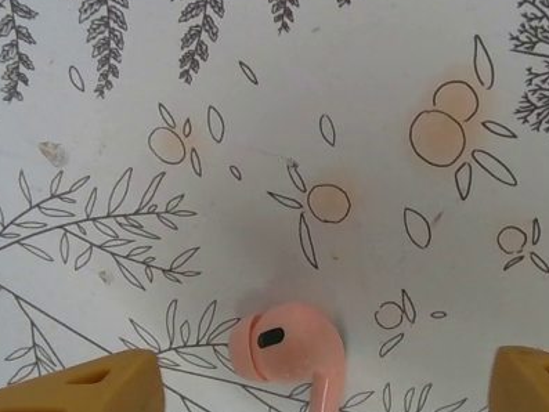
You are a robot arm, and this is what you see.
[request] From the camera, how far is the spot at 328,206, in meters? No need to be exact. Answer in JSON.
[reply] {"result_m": 0.11}
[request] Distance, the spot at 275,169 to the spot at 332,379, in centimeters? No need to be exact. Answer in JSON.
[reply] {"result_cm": 4}
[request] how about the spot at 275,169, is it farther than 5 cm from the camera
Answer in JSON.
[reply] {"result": true}
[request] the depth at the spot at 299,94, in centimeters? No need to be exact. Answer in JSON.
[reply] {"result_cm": 10}
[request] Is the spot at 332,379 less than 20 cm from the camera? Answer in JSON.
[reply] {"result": true}
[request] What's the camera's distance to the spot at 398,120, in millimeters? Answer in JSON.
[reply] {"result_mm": 99}
